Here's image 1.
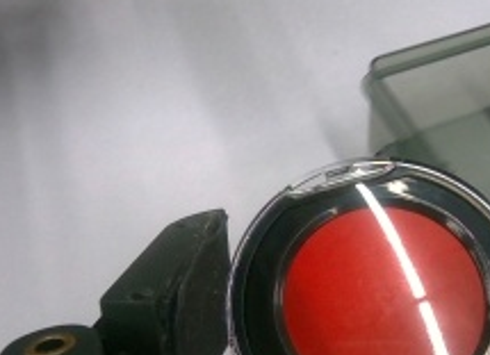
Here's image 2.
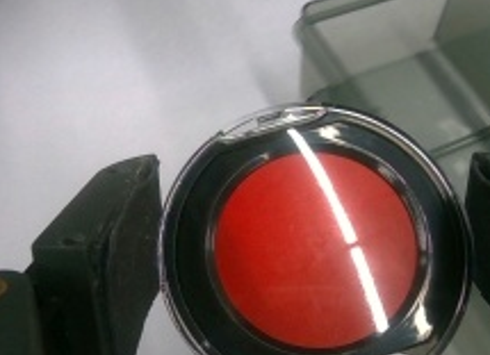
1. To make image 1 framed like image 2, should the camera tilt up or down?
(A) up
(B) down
B
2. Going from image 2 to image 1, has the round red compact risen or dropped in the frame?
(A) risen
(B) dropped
B
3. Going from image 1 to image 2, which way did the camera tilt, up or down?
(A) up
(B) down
B
